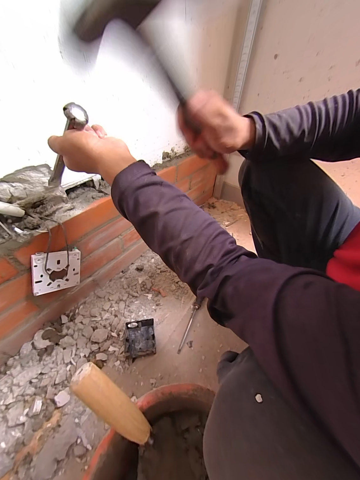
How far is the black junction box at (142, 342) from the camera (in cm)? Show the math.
Edge pixels: (132, 321), (132, 361)
True size ≈ 10.3 cm
Apparent size = 361 - 321 = 40 px
Focal length ≈ 180 px
Depth = focal length * true size / apparent size = 180 * 10.3 / 40 = 46.4 cm
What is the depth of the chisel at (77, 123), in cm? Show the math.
Edge pixels: (74, 102), (57, 187)
True size ≈ 14.2 cm
Apparent size = sqrt((74 - 57)^2 + (187 - 102)^2) = 87 px
Depth = focal length * true size / apparent size = 180 * 14.2 / 87 = 29.4 cm
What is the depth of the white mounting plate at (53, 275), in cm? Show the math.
Edge pixels: (31, 271), (80, 271)
True size ≈ 10.7 cm
Apparent size = 80 - 31 = 49 px
Depth = focal length * true size / apparent size = 180 * 10.7 / 49 = 39.3 cm
